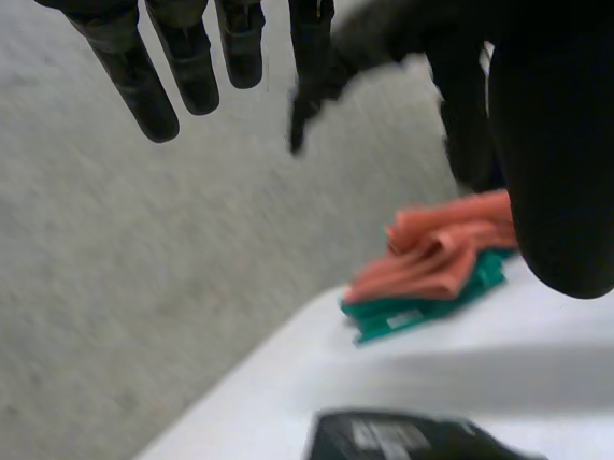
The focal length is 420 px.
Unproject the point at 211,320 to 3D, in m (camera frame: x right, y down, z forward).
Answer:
(-0.167, 0.159, 0.745)

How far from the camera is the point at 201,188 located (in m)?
0.809

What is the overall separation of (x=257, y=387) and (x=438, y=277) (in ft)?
1.010

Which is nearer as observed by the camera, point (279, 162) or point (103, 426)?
point (103, 426)

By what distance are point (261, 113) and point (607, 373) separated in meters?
0.843

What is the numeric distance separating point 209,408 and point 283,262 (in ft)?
1.132

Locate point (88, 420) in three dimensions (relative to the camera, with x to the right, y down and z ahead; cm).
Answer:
(-29.5, 25.8, 57.9)

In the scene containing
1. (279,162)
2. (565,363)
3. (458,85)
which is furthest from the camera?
(279,162)

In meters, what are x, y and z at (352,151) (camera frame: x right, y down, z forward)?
(0.128, -0.223, 1.187)

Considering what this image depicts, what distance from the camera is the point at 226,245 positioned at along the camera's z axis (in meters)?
0.811

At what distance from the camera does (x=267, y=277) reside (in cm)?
85.6

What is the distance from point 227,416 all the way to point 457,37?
530 mm

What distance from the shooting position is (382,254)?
1.146 m

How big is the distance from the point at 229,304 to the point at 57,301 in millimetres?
279

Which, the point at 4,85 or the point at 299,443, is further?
the point at 4,85

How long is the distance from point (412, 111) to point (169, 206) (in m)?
1.070

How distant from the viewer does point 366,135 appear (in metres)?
1.258

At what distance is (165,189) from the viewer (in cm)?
75.5

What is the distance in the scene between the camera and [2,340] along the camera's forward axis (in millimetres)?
541

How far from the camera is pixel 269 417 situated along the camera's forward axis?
501 millimetres

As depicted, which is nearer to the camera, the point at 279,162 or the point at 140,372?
the point at 140,372

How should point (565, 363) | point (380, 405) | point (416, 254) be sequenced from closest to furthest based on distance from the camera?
point (565, 363)
point (380, 405)
point (416, 254)

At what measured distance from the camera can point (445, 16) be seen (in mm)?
208
